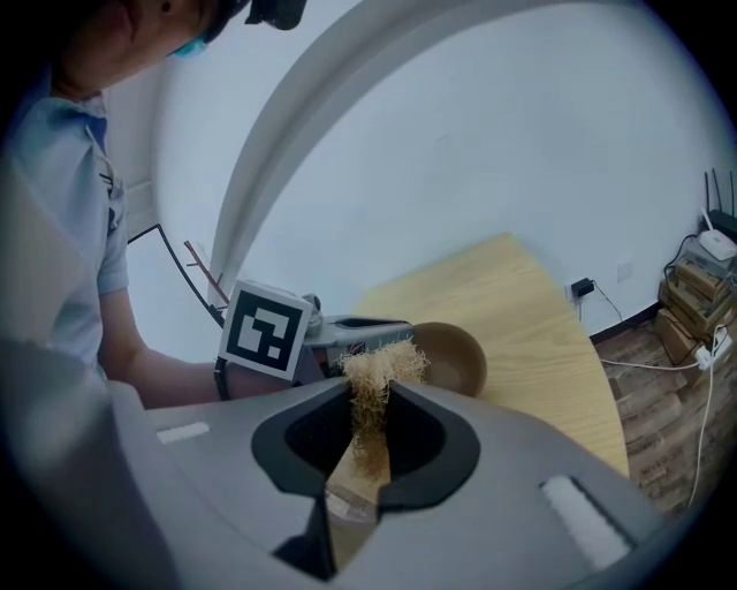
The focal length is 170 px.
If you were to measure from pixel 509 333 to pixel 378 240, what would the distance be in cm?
50.0

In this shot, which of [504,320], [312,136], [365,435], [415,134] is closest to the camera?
[365,435]

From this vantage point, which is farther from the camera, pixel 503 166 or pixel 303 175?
pixel 303 175

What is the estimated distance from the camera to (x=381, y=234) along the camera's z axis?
0.585 metres

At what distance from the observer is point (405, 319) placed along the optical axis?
1.229ft

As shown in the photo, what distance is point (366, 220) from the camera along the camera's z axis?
0.577 metres

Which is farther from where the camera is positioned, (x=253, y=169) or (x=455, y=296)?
(x=253, y=169)

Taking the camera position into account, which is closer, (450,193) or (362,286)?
(450,193)

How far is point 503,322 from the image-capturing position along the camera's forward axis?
0.206 m

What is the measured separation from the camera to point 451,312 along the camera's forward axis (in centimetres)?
29.7

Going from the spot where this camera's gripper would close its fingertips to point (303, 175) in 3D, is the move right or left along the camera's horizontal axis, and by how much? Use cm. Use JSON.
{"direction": "left", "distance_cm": 24.3}

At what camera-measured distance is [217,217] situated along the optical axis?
665 millimetres

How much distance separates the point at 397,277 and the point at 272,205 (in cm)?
64.8

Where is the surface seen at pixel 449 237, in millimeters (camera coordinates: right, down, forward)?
(247, -167, 500)

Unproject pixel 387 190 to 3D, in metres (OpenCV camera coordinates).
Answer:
(0.055, -0.314, 0.496)

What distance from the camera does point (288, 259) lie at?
842 millimetres

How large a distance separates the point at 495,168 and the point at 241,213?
44.50 inches

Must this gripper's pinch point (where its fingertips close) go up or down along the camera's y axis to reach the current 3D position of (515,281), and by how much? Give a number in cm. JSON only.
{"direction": "up", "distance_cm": 7.0}

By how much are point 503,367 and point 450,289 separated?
8.61 inches

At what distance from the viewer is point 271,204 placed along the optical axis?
689 millimetres

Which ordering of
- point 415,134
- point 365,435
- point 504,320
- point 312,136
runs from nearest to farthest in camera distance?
point 365,435 < point 504,320 < point 415,134 < point 312,136

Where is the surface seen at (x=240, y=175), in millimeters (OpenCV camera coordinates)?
(-528, -472, 533)

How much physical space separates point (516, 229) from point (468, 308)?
35.0 cm

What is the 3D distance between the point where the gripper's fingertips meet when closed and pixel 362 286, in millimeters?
644

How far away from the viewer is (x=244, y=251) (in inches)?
38.13

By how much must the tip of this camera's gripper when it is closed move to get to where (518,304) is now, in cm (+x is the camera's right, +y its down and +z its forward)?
(22.5, -3.4, 10.2)

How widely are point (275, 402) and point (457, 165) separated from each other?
576 millimetres
